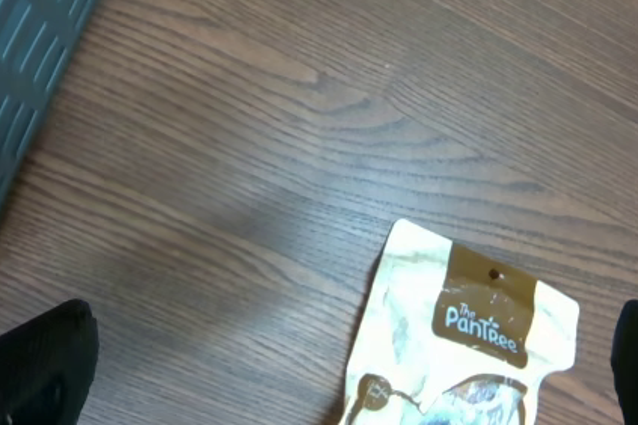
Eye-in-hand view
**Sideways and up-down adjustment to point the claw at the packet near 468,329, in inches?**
right by 3.2in and down by 7.0in

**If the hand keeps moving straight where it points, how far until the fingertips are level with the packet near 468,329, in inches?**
6.8in

